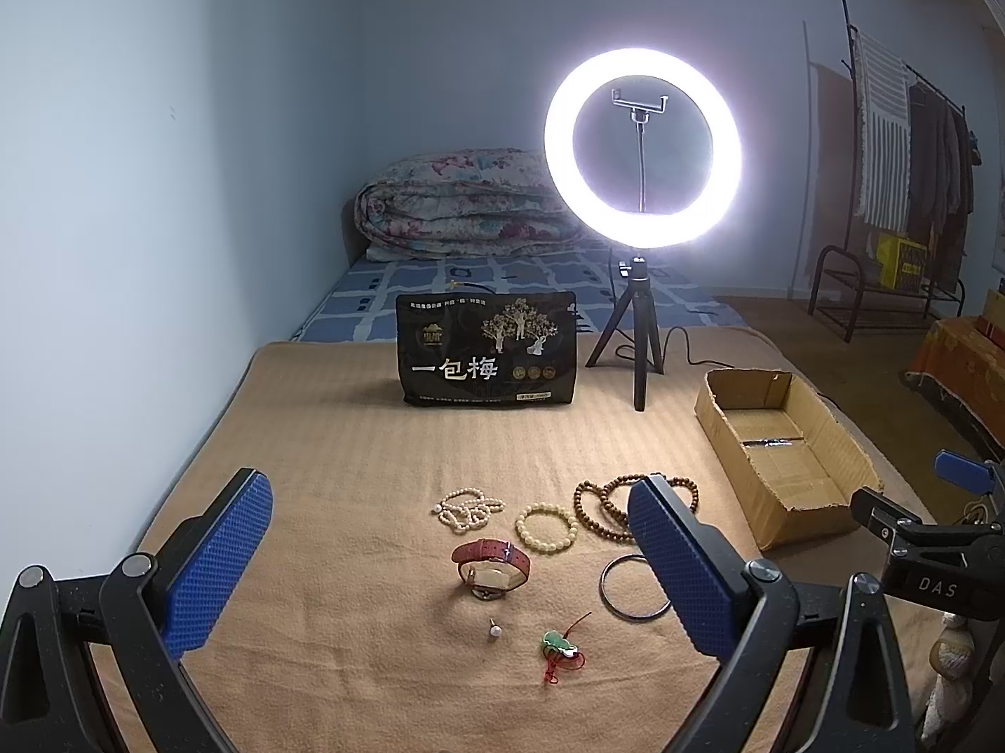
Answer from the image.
**Question:** Should someone behind the camera, looking the same way, grab the cardboard box near <792, 465> with their right or left hand if they want to reach across their body?
**Answer:** Left.

**Question:** Suppose a gap were cut just big enough for the red-strapped wristwatch to drop through. Could the black bag near <488, 348> be dropped through it?
**Answer:** No.

**Question:** Which would need the smaller protective sleeve, the red-strapped wristwatch or the black bag near <488, 348>?
**Answer:** The red-strapped wristwatch.

